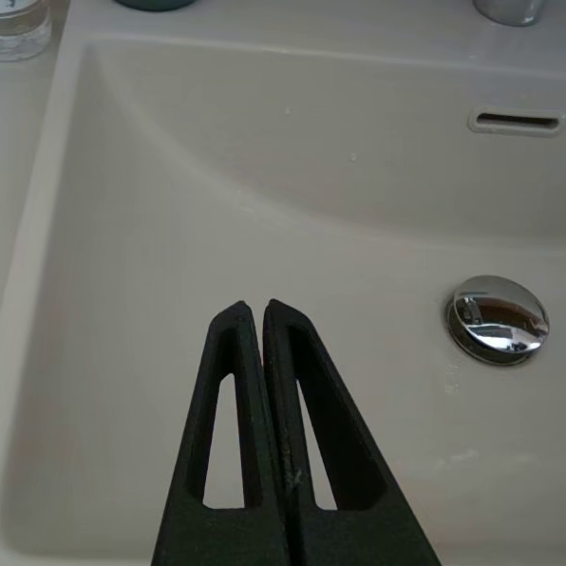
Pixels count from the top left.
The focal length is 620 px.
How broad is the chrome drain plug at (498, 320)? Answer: 6.9 centimetres
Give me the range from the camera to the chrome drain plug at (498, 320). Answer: 42.9 centimetres
